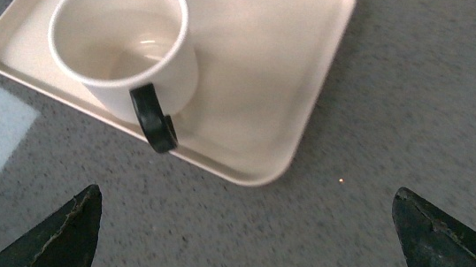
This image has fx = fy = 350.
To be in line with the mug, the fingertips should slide 9.6 centimeters left.
